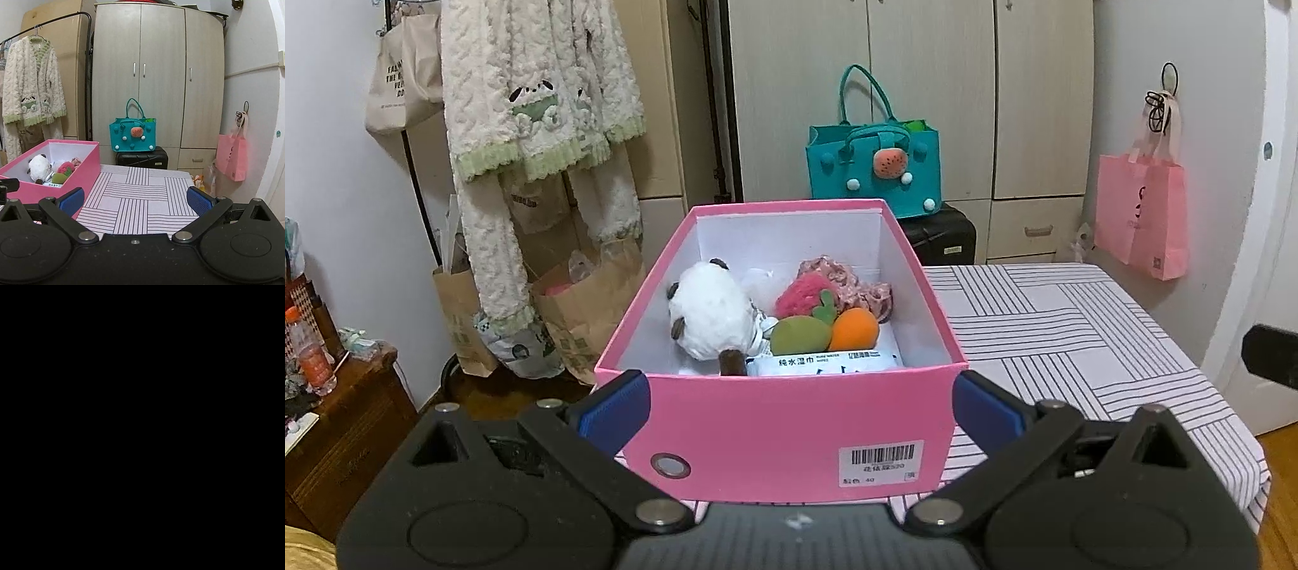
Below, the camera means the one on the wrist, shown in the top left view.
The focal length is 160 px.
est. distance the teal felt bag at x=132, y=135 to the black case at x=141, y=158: 15.8 centimetres
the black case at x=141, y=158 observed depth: 106.4 centimetres
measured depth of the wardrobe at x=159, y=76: 113.5 centimetres
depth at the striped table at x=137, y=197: 42.6 centimetres
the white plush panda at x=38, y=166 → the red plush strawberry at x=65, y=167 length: 8.1 centimetres
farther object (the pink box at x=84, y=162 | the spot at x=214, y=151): the spot at x=214, y=151
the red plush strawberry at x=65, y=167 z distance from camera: 43.2 centimetres
